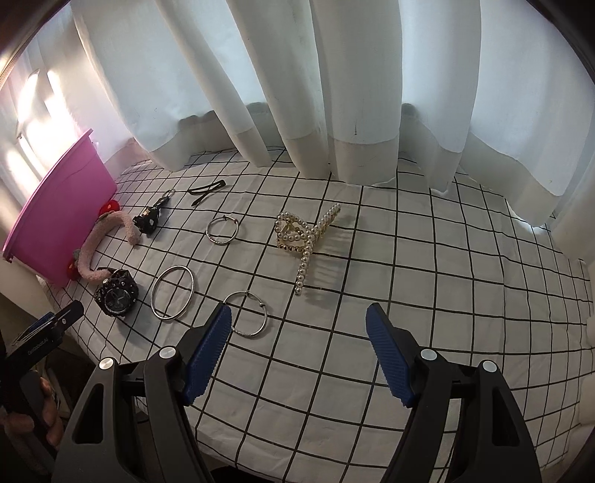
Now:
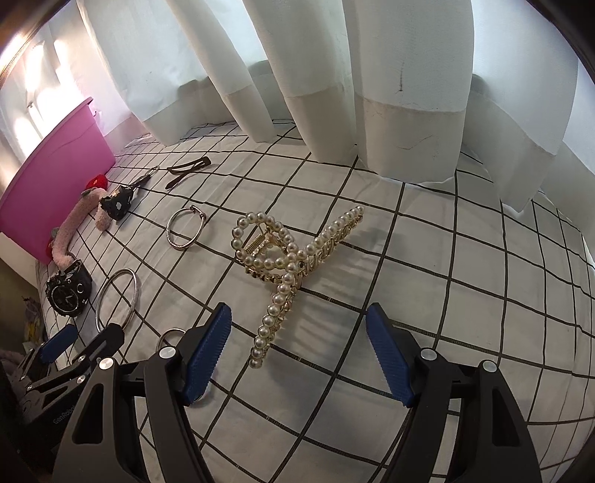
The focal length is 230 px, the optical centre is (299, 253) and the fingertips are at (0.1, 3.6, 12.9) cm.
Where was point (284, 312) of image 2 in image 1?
[307, 266]
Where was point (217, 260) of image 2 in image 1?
[255, 246]
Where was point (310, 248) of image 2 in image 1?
[313, 230]
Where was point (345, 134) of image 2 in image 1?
[322, 158]
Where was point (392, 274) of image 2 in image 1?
[362, 238]
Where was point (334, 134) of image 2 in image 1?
[315, 160]
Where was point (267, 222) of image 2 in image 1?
[290, 217]
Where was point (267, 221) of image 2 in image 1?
[290, 216]
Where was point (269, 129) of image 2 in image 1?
[266, 156]
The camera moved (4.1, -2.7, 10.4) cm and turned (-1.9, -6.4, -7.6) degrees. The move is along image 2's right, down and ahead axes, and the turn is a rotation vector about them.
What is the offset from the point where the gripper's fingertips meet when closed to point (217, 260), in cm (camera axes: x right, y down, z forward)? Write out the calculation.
Same point in image 1: (255, 246)
Lens distortion: small
Corrected for the turn = (255, 246) rotated by (1.9, 6.4, 7.6) degrees = (283, 235)
Disparity in x = 283 - 217 = 66 px
Pixels from centre = 283 - 299 = -16 px
Depth = (focal length · move right - pixels from centre · move ahead) / disparity = (230 · 4.1 - (-16) · 10.4) / 66 = (943 - (-166.4)) / 66 = 1109.4 / 66 = 16.8 cm
Right of the camera ≈ -6.2 cm
Down from the camera ≈ 0.5 cm
From the fingertips = (right, down, depth) - fingertips = (-6.2, 0.5, 16.8) - (0.1, 3.6, 12.9) = (-6.3, -3.1, 3.9) cm
Would closing now pinch that exact spot? no
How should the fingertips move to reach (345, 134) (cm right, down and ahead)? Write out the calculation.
Same point in image 1: (322, 158)
Lens distortion: too large to triangulate
Depth by eye ≈ 17.6 cm
Right of the camera ≈ 4.0 cm
Down from the camera ≈ -10.3 cm
From the fingertips = (right, down, depth) - fingertips = (4.0, -10.3, 17.6) - (0.1, 3.6, 12.9) = (3.9, -13.9, 4.7) cm
Would closing now pinch that exact spot? no
